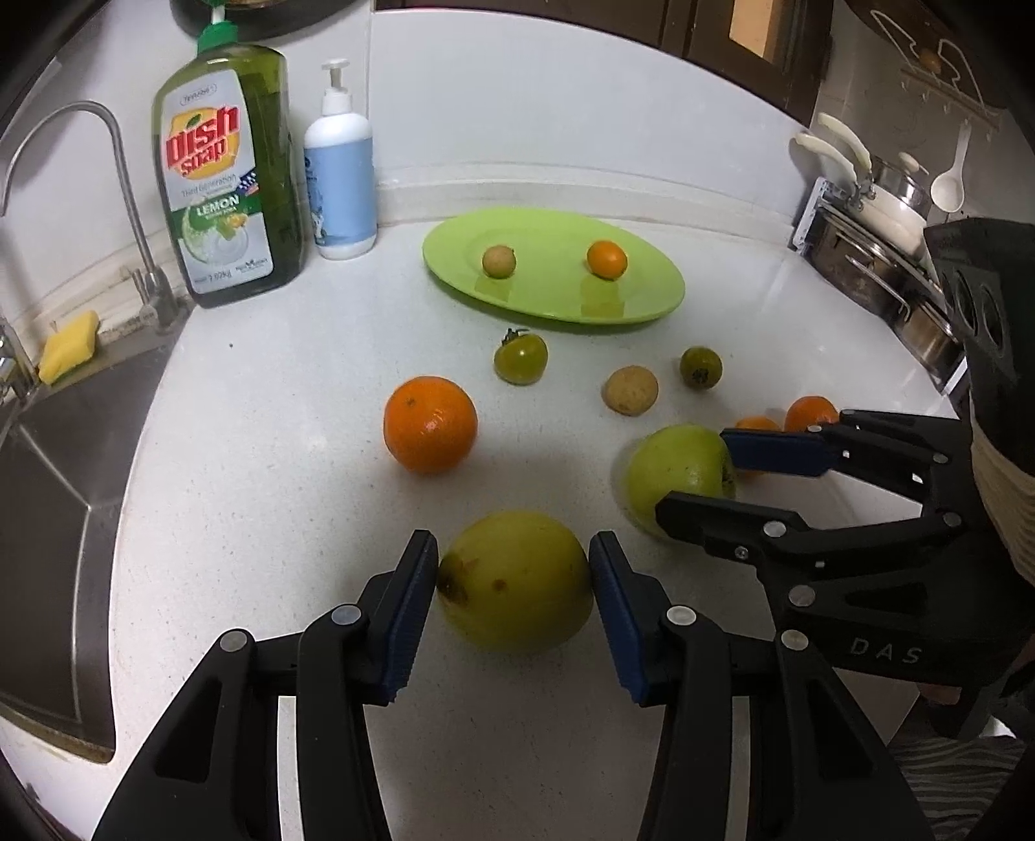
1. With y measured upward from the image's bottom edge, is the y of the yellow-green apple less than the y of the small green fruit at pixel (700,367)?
yes
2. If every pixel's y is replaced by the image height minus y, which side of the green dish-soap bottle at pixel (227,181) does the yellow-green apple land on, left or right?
right
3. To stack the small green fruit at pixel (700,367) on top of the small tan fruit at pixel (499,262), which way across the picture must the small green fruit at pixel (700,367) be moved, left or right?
left
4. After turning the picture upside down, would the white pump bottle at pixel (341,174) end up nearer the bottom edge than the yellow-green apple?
yes
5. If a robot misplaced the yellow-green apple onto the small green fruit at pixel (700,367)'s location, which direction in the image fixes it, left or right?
left
